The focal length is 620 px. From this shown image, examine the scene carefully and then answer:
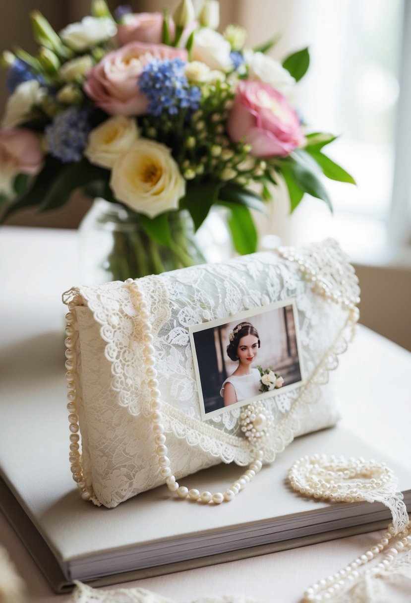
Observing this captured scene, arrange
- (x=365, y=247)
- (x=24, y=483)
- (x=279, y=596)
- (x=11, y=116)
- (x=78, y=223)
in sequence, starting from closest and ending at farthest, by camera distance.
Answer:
(x=279, y=596), (x=24, y=483), (x=11, y=116), (x=365, y=247), (x=78, y=223)

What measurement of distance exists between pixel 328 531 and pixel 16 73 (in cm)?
85

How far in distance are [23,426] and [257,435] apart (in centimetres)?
32

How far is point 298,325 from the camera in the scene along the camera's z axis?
29.8 inches

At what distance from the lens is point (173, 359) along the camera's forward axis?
2.14 feet

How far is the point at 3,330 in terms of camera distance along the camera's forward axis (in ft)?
3.79

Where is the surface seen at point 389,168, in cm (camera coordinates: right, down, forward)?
(60, -43, 202)

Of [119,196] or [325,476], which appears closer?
[325,476]

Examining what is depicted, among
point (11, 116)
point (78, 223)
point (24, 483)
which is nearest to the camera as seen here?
point (24, 483)

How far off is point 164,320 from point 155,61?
41cm

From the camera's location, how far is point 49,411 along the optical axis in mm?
860

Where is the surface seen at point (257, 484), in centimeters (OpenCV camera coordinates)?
(6, 20, 68)

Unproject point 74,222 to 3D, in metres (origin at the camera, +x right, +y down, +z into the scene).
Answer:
(-0.52, -0.31, 2.48)

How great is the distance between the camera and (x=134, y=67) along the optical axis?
0.87m

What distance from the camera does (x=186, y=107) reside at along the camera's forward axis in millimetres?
868

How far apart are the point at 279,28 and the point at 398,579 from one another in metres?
1.55

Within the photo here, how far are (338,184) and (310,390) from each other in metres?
1.43

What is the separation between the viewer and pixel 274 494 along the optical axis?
2.18 ft

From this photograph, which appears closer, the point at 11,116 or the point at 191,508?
the point at 191,508

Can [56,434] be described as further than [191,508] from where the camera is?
Yes

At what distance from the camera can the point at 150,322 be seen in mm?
634

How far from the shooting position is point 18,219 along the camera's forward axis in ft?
8.09

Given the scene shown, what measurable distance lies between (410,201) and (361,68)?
1.53 ft
